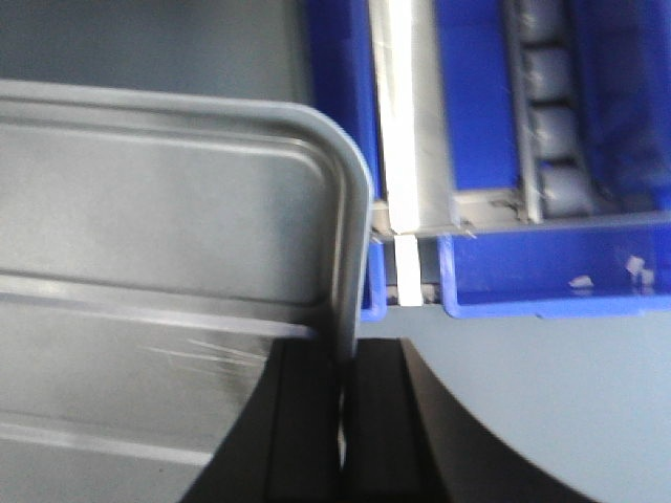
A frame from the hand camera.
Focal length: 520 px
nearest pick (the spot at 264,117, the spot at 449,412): The spot at 449,412.
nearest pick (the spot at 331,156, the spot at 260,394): The spot at 260,394.
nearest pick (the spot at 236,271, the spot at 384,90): The spot at 236,271.
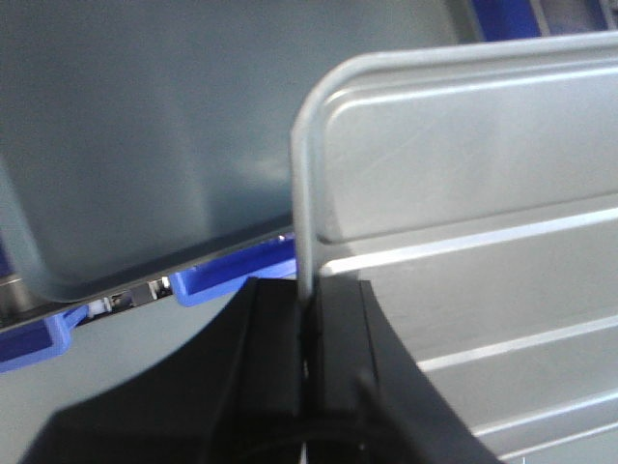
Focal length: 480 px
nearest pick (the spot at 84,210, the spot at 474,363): The spot at 474,363.
